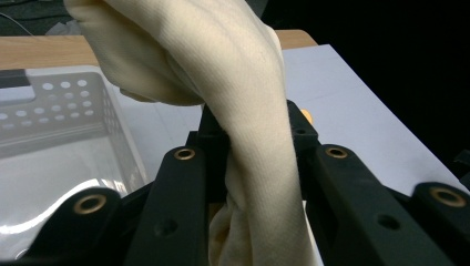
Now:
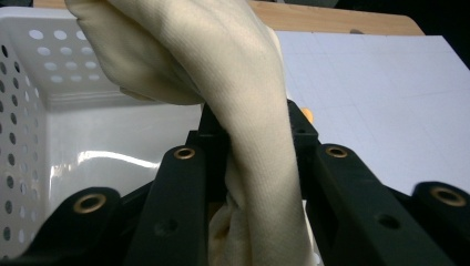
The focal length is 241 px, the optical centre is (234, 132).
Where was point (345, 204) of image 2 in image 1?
on the gripper
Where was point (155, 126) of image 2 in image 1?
[11, 178]
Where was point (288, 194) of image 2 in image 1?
moved
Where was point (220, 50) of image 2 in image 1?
moved
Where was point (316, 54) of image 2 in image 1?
hidden
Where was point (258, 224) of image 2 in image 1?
moved
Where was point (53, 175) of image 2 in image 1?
out of view
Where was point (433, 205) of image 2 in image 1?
on the gripper
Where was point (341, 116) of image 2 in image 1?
hidden
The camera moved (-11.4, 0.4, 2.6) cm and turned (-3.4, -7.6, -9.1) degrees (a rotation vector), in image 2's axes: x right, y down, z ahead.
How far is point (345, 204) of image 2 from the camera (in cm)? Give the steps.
In image 1: it moves with the camera, so can't triangulate
Depth: about 5.9 cm
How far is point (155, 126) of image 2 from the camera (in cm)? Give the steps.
In image 1: (11, 178)
Lens distortion: small
With the camera's turn undone = (11, 178) rotated by (3.4, 7.6, 9.1) degrees = (62, 130)
Parallax in x = 62 - 155 = -93 px
Pixels from centre = 62 - 234 = -172 px
Depth = (focal length * move right - pixels from centre * move ahead) / parallax = (241 * (-11.4) - (-172) * 2.6) / (-93) = (-2747.4 - (-447.2)) / (-93) = -2300.2 / (-93) = 24.7 cm
